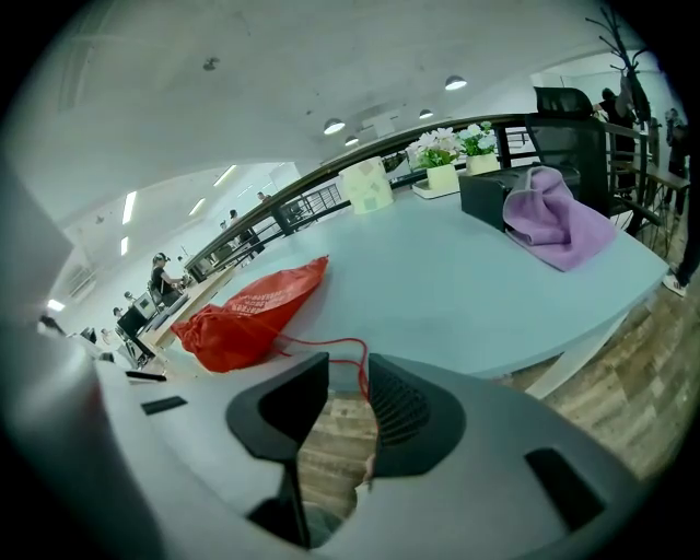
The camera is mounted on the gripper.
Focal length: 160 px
Does the gap between the lens and point (421, 190) exceed 30 cm? -> yes
Estimate how far from the lens the drawstring is. Report lengths in centimeters. Roughly is fine. Answer "None" if you can't see it. -> approx. 18 cm
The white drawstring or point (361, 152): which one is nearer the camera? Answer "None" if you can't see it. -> None
From the camera's point of view, is point (313, 252) more than 70 cm away? -> no
